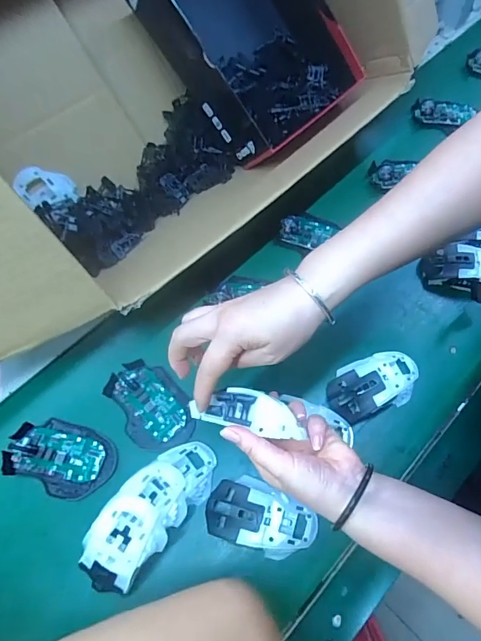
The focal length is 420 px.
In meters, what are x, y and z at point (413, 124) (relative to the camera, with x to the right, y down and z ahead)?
(0.295, -0.326, 0.668)

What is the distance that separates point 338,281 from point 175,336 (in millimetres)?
140

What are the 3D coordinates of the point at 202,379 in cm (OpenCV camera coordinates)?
(-2.5, 4.7, 33.9)

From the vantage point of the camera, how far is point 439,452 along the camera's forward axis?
0.458 m

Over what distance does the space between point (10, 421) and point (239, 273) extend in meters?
0.321

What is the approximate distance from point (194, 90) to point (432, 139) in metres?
0.383

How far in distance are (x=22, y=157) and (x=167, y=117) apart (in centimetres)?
18.8

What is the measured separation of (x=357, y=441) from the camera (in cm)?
47.8

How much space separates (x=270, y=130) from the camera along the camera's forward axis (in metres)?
0.548

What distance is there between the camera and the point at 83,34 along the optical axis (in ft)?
1.751

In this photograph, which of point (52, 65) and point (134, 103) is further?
point (134, 103)

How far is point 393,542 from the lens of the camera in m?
0.305

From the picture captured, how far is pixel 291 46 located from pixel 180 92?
0.166 metres

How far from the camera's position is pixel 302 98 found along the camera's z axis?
21.88 inches

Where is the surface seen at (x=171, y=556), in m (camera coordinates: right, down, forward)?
(-0.066, 0.251, 0.463)

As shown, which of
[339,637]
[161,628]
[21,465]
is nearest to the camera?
[161,628]

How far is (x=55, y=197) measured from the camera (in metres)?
0.552

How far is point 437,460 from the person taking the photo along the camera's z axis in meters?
0.456

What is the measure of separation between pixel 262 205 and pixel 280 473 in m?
0.310

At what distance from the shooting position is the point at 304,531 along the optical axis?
435mm

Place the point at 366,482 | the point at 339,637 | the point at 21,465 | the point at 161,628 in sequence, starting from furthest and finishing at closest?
the point at 21,465 > the point at 339,637 > the point at 366,482 > the point at 161,628

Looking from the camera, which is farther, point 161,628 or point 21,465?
point 21,465

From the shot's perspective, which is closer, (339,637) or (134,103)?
(339,637)
